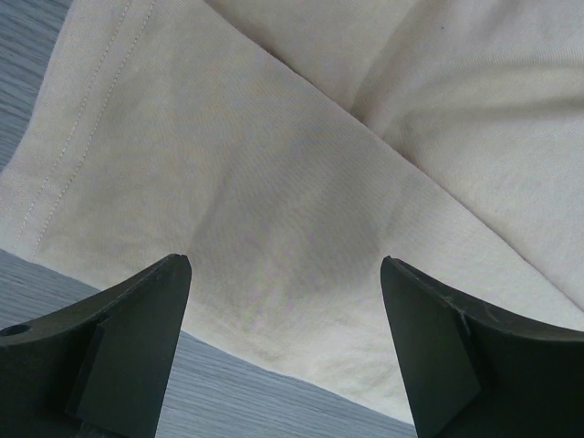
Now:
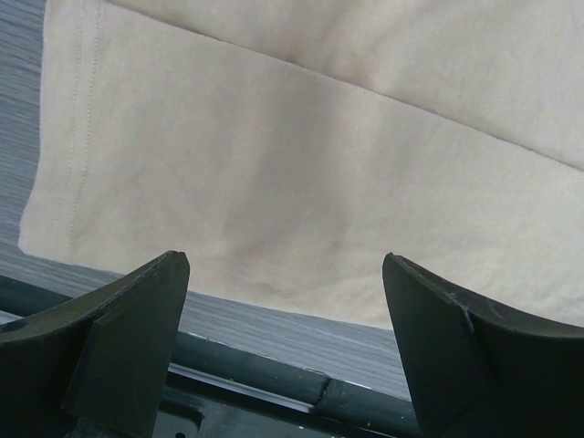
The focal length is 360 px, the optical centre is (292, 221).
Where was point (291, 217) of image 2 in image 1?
out of view
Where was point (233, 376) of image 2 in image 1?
out of view
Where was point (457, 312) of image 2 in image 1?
on the gripper
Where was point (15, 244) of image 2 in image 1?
out of view
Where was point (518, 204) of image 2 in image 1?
out of view
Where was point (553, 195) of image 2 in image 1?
out of view
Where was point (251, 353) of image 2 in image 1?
out of view
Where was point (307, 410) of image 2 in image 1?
out of view
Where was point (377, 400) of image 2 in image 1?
out of view
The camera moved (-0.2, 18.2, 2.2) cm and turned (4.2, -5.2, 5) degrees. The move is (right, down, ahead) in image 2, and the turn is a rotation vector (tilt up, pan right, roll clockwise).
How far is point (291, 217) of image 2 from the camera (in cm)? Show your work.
Match in image 1: out of view, so can't triangulate
Estimated depth ≈ 18.9 cm
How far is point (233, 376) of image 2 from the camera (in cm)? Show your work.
Match in image 1: out of view, so can't triangulate
Estimated depth ≈ 22.9 cm
